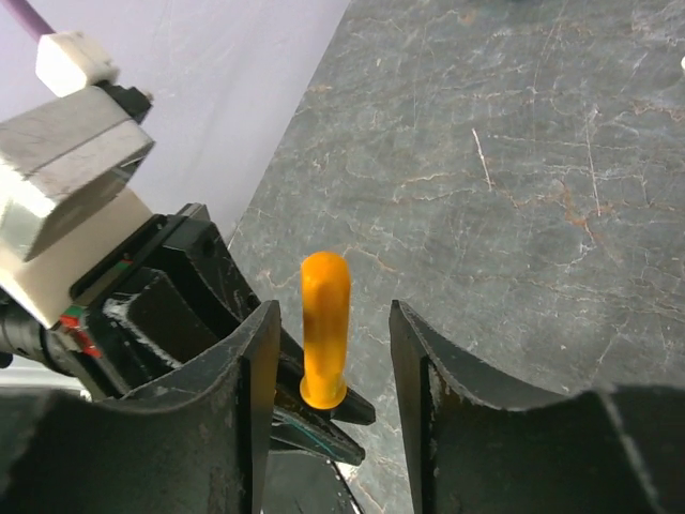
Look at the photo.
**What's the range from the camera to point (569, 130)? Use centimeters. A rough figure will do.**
31 cm

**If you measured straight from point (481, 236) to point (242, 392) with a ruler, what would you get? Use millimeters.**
295 mm

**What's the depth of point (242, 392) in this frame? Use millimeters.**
87 mm

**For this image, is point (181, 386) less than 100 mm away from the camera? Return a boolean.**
true

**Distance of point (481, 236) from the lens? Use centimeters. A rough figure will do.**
34 cm

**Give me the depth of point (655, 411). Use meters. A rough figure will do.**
0.03 m

